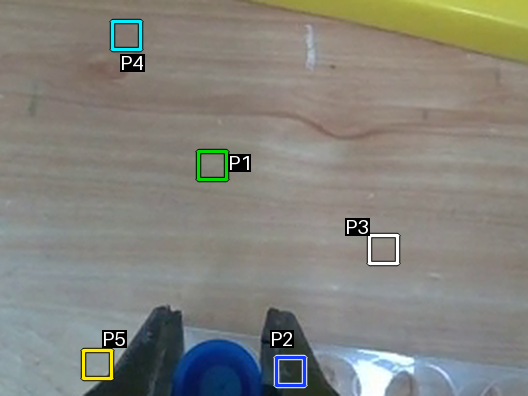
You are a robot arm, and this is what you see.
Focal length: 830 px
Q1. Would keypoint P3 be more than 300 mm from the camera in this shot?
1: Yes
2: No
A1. 2: No

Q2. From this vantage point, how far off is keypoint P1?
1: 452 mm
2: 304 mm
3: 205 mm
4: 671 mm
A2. 3: 205 mm

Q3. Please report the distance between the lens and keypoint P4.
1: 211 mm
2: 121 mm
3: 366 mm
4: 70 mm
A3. 1: 211 mm

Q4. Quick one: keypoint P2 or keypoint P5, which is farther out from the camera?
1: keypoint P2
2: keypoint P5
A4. 2: keypoint P5

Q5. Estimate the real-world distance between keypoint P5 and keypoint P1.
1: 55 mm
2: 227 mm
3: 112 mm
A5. 1: 55 mm

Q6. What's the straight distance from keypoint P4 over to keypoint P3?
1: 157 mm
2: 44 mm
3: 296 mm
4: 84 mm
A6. 4: 84 mm

